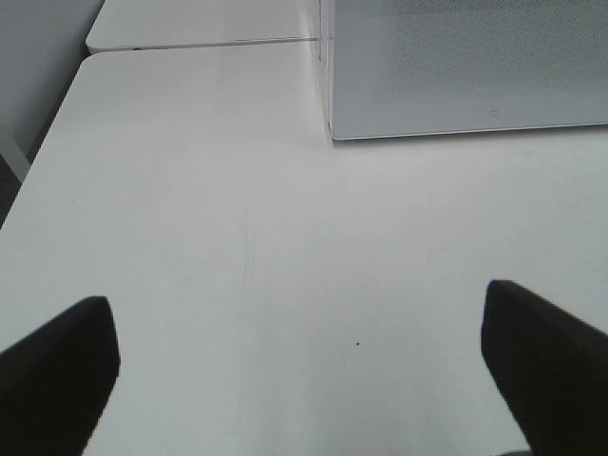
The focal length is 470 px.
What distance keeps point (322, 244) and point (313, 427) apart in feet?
0.548

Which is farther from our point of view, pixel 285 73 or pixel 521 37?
pixel 285 73

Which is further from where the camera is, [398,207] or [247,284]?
[398,207]

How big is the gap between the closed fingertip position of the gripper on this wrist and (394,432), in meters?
0.259

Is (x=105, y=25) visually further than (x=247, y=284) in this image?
Yes

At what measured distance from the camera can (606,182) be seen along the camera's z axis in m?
0.486

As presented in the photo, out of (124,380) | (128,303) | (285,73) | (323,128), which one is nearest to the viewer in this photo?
(124,380)

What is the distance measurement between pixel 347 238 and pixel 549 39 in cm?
27.3

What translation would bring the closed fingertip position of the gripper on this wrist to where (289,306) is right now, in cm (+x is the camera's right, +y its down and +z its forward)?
(-1.1, 5.5, 28.9)

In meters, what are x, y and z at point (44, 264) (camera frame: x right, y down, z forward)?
(-0.247, 0.055, 0.454)

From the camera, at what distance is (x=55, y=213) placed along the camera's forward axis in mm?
500

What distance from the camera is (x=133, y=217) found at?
0.490m

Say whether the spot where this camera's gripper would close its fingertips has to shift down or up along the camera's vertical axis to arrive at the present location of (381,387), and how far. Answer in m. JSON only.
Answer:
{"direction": "down", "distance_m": 0.105}

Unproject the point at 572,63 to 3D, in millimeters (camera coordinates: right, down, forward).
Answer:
(271, -144, 474)

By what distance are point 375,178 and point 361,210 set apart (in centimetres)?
5.0

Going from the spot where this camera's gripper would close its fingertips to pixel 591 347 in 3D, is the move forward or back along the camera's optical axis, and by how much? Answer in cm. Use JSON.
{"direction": "back", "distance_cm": 3.5}

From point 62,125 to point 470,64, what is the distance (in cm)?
49.4

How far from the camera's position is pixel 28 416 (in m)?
0.084

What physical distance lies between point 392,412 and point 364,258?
0.139m

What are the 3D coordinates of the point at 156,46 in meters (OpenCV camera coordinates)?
(-0.227, -0.250, 0.733)

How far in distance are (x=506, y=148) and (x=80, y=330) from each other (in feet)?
1.696

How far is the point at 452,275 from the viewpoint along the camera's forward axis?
42.3 centimetres

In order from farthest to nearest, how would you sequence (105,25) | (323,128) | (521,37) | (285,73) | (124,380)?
(105,25), (285,73), (323,128), (521,37), (124,380)

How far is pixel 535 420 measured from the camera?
0.330 ft

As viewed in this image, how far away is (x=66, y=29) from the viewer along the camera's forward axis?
727mm

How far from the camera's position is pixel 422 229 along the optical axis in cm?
45.9

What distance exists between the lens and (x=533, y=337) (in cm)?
9.9
